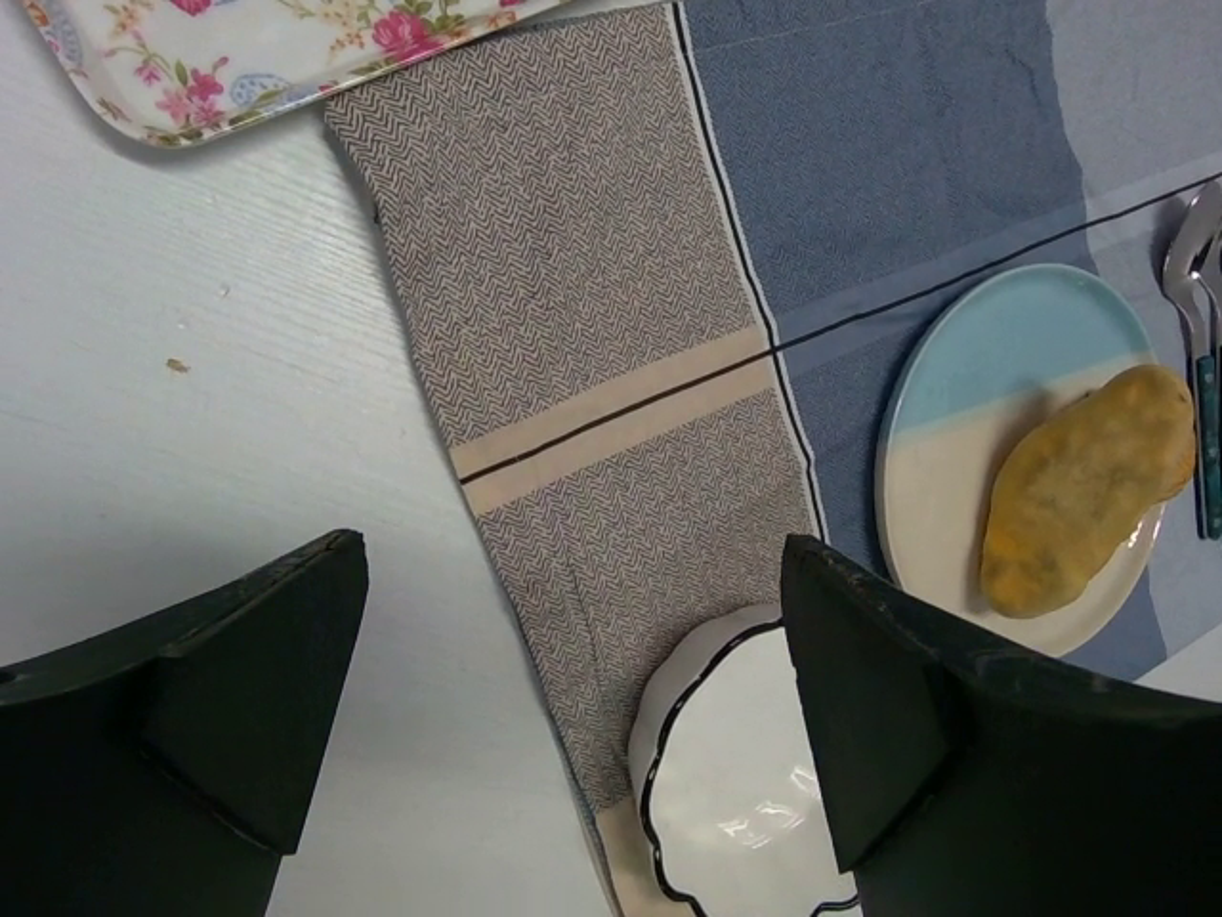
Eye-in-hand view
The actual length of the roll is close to 129 millimetres.
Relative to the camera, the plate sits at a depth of 370 millimetres.
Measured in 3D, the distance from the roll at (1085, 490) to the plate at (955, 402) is 69 millimetres.
